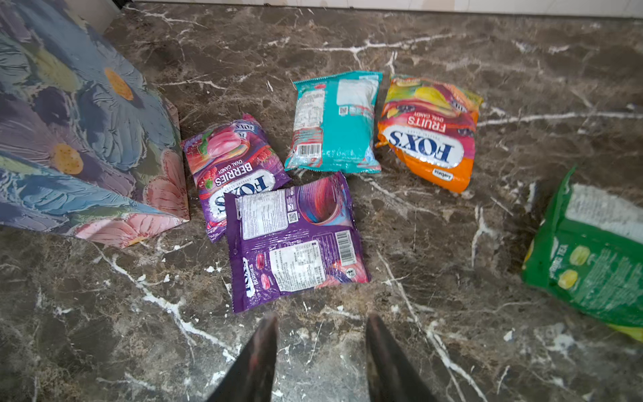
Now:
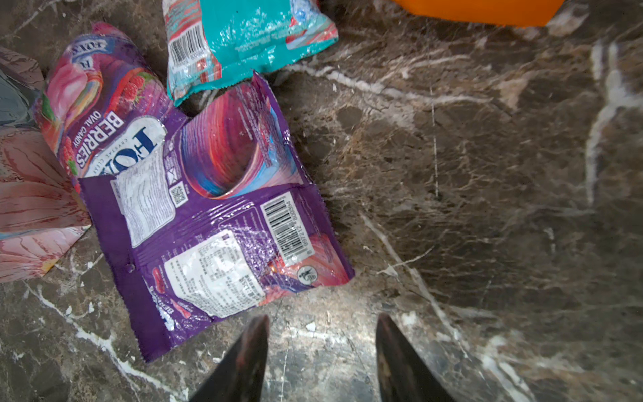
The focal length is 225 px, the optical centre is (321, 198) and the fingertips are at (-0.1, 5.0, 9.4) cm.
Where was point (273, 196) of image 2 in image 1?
[341, 230]
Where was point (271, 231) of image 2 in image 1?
[338, 246]
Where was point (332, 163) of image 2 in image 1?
[365, 223]
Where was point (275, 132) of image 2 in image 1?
[344, 201]
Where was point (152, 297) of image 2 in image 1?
[246, 272]
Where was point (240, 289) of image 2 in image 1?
[313, 273]
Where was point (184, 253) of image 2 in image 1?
[286, 248]
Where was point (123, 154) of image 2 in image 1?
[246, 186]
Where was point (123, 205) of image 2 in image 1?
[243, 214]
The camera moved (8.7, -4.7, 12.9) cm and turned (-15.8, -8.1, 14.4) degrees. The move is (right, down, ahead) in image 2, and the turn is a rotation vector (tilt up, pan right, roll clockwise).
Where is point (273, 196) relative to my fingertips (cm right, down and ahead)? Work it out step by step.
Same point in image 1: (341, 230)
Lens distortion: small
Corrected for the turn = (341, 230) rotated by (15.8, 8.1, -14.4) degrees = (373, 158)
Shift in x = 373 - 273 = 100 px
Pixels from centre = 373 - 321 = 52 px
Depth = (focal length × move right - pixels from centre × move ahead) / shift = (225 × 8.7 - 52 × 12.9) / 100 = (1957.5 - 670.8) / 100 = 1286.7 / 100 = 12.9 cm
Right of the camera = (x - centre x) × depth / focal length = (273 - 321) × 12.9 / 225 = -2.8 cm
Down from the camera = (y - centre y) × depth / focal length = (196 - 198) × 12.9 / 225 = -0.1 cm
Offset = (right, down, depth) - fingertips = (-2.8, -0.1, 12.9) - (-0.1, 5.0, 9.4) = (-2.7, -5.1, 3.5) cm
Between the fingers? no
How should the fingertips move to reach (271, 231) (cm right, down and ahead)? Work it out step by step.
Same point in image 1: (338, 246)
Lens distortion: small
Corrected for the turn = (338, 246) rotated by (15.8, 8.1, -14.4) degrees = (374, 174)
Shift in x = 374 - 271 = 103 px
Pixels from centre = 374 - 321 = 53 px
Depth = (focal length × move right - pixels from centre × move ahead) / shift = (225 × 8.7 - 53 × 12.9) / 103 = (1957.5 - 683.7) / 103 = 1273.8 / 103 = 12.4 cm
Right of the camera = (x - centre x) × depth / focal length = (271 - 321) × 12.4 / 225 = -2.8 cm
Down from the camera = (y - centre y) × depth / focal length = (231 - 198) × 12.4 / 225 = 1.8 cm
Offset = (right, down, depth) - fingertips = (-2.8, 1.8, 12.4) - (-0.1, 5.0, 9.4) = (-2.7, -3.2, 3.0) cm
Between the fingers? no
